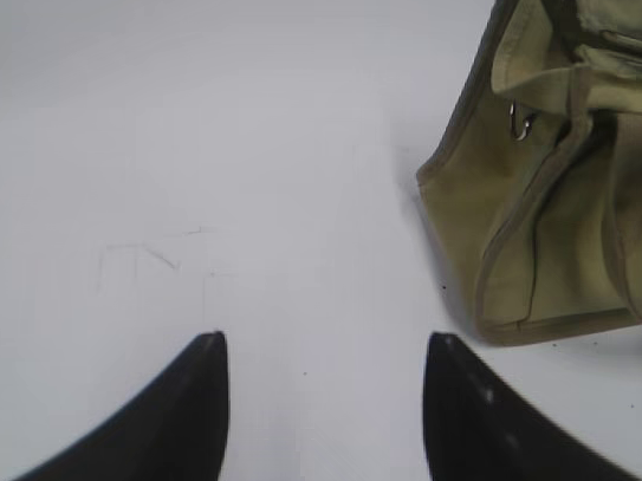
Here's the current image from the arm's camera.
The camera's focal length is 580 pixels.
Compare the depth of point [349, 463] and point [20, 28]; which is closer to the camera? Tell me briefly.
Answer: Point [349, 463], I think.
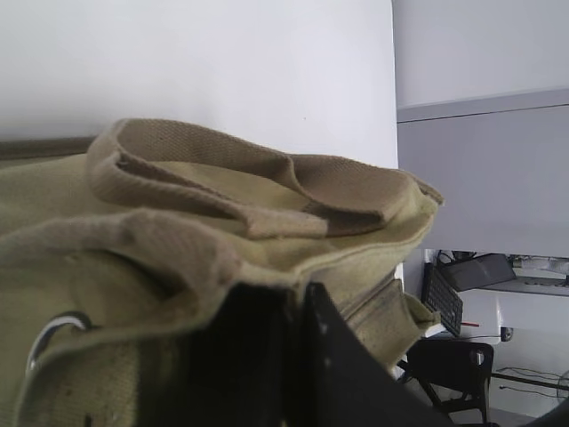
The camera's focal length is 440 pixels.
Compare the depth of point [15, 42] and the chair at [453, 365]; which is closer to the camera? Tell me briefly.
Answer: Point [15, 42], I think.
